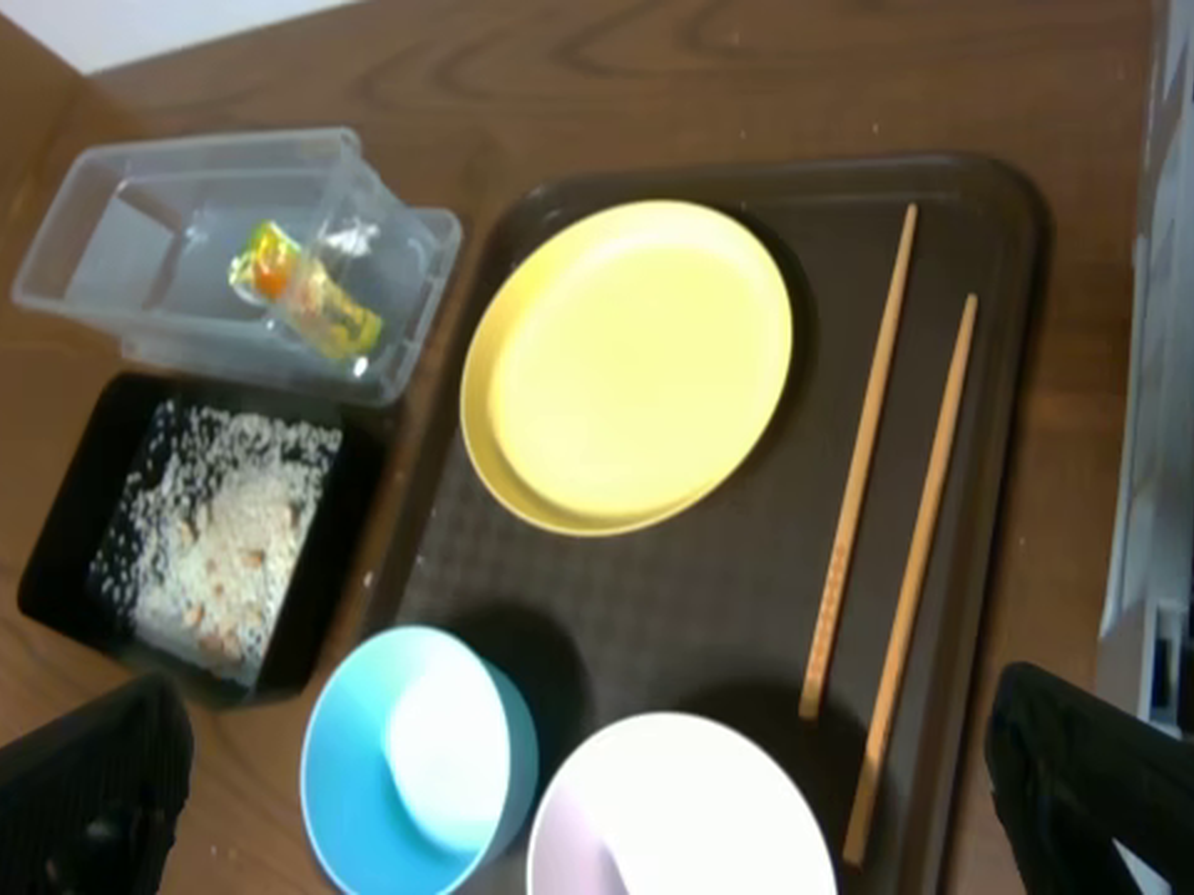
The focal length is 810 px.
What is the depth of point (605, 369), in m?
0.43
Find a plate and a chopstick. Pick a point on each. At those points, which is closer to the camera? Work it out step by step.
Plate: at (625, 369), depth ≈ 42.6 cm
Chopstick: at (869, 779), depth ≈ 30.8 cm
Depths: 30.8 < 42.6
Closer: chopstick
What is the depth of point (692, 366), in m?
0.41
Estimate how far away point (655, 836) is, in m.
0.34
